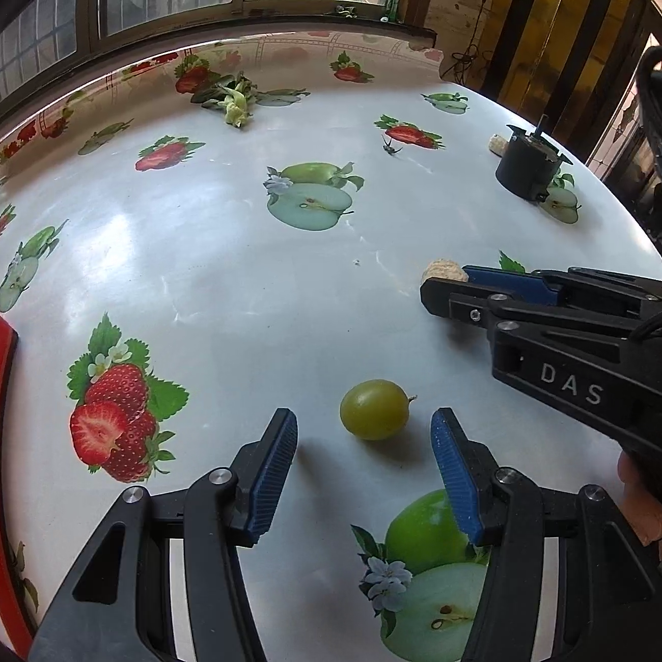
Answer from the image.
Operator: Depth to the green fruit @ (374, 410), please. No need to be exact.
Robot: 119 millimeters
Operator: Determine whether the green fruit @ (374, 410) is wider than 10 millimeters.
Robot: Yes
